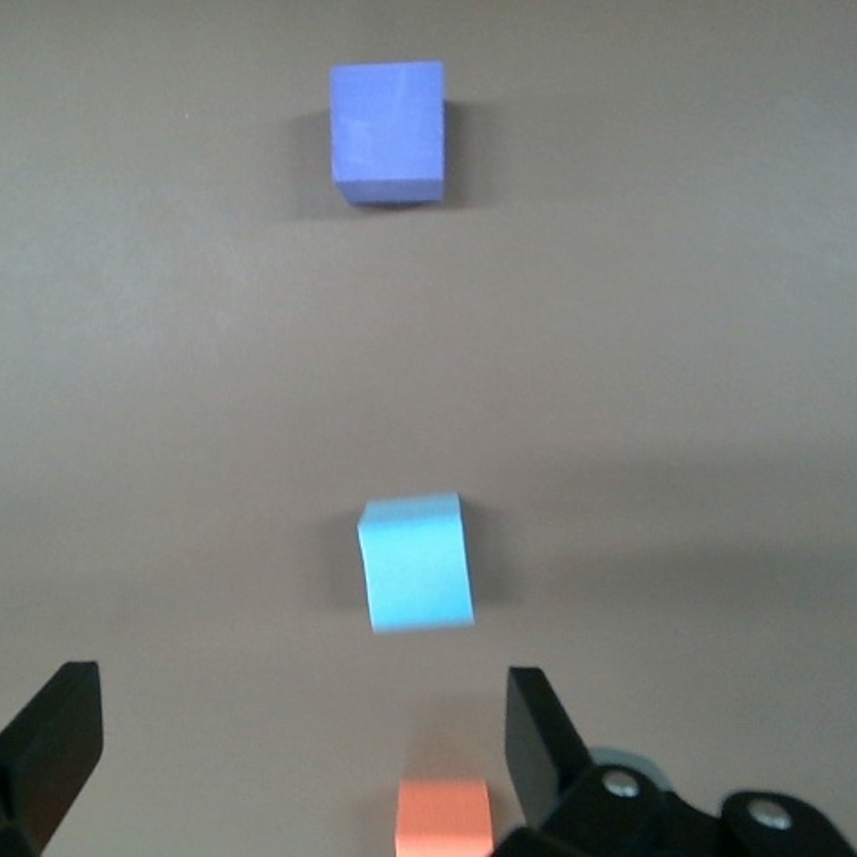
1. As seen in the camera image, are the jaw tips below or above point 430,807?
The jaw tips appear above point 430,807 in the camera image.
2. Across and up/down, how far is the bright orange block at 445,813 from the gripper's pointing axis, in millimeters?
Move the gripper 72 mm right and 223 mm down.
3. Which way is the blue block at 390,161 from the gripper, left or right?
right
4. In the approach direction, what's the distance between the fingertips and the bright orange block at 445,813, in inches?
The bright orange block at 445,813: 10.3 in.
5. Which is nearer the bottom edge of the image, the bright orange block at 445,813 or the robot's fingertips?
The bright orange block at 445,813 is closer to the bottom edge than the robot's fingertips.
